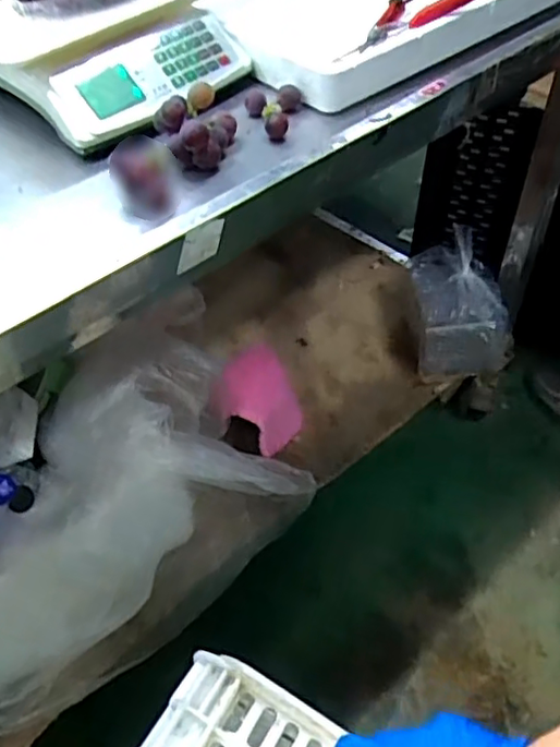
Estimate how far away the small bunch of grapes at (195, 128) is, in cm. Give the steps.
Edge pixels: (165, 101), (217, 169)
Physical span ~ 8.6 cm
Span in pixels = sqrt((217 - 165)**2 + (169 - 101)**2) = 86 px
Focal length ~ 670 px
Distance from the camera = focal length * physical span / span in pixels = 670 * 8.6 / 86 = 67.0 cm
